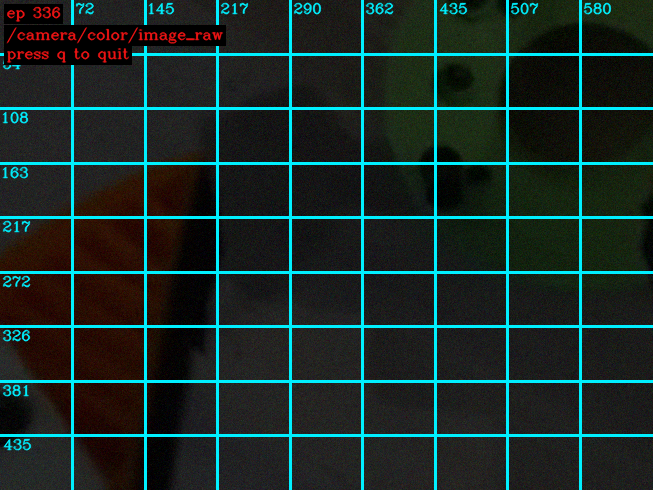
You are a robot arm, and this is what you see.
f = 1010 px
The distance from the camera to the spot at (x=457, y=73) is 0.23 m.
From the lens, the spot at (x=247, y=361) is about 0.28 m away.
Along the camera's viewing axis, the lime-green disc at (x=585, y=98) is 0.23 m out.
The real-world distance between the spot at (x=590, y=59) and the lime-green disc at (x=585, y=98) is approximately 0.01 m.
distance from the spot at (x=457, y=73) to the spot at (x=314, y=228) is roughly 0.06 m
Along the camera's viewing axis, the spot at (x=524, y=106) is 0.24 m out.
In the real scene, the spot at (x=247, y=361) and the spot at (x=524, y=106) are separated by 0.10 m, point to point.
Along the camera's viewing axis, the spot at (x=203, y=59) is 0.25 m out.
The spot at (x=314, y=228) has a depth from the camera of 0.26 m.
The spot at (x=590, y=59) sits 0.23 m from the camera.
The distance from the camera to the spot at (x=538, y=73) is 0.23 m.
